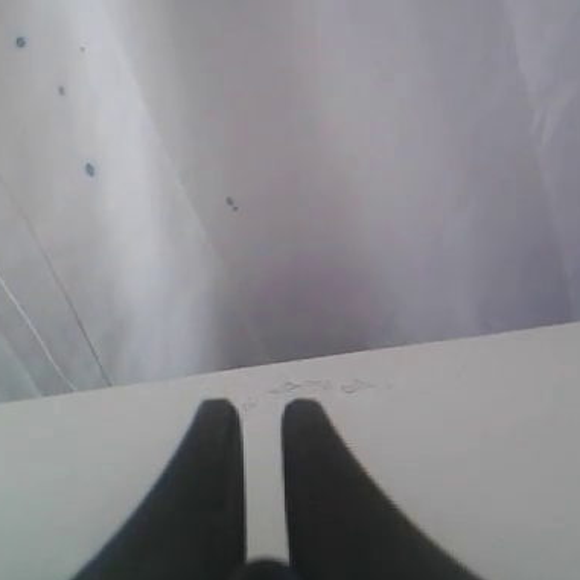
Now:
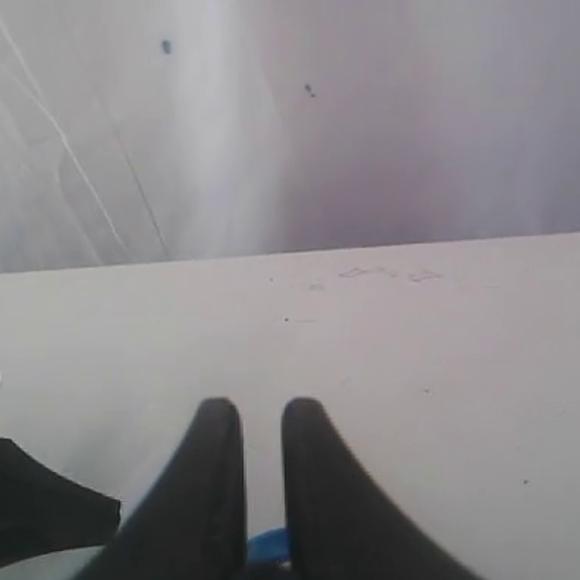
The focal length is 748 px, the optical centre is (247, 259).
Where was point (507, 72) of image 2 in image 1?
[423, 175]
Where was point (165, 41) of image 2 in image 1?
[88, 164]
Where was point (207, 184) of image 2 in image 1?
[142, 305]
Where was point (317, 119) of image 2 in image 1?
[244, 232]
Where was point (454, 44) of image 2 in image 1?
[368, 152]
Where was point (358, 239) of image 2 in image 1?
[299, 352]
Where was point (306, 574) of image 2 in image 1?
on the gripper
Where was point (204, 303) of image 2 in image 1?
[134, 430]
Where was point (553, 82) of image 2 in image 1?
[469, 183]
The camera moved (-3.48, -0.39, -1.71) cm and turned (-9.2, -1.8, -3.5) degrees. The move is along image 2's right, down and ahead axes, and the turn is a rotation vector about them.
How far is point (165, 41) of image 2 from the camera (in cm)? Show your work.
In image 1: (88, 164)
Lens distortion: small
With the camera's turn undone = (88, 164) rotated by (9.2, 1.8, 3.5) degrees = (117, 30)
Shift in x = 117 − 165 = -48 px
Pixels from centre = 117 − 247 = -130 px
Depth = (focal length × move right − pixels from centre × move ahead) ÷ shift = (748 × (-3.48) − (-130) × (-1.71)) ÷ (-48) = (-2603.04 − 222.3) ÷ (-48) = -2825.34 ÷ (-48) = 58.9 cm
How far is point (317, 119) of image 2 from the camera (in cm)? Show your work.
In image 1: (244, 232)
Lens distortion: small
With the camera's turn undone = (244, 232) rotated by (9.2, 1.8, 3.5) degrees = (273, 111)
Shift in x = 273 − 317 = -44 px
Pixels from centre = 273 − 247 = 26 px
Depth = (focal length × move right − pixels from centre × move ahead) ÷ shift = (748 × (-3.48) − 26 × (-1.71)) ÷ (-44) = (-2603.04 − (-44.46)) ÷ (-44) = -2558.58 ÷ (-44) = 58.1 cm
